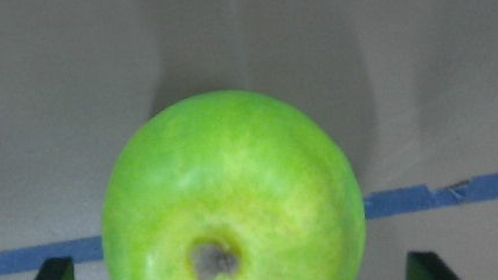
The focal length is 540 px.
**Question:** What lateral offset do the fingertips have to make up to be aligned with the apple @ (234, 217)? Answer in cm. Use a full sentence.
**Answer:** To line the gripper up with the apple @ (234, 217), it needs to move 0.2 cm to the left.

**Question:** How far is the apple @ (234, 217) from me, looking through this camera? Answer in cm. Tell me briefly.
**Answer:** The apple @ (234, 217) lies at roughly 14.2 cm from the camera.

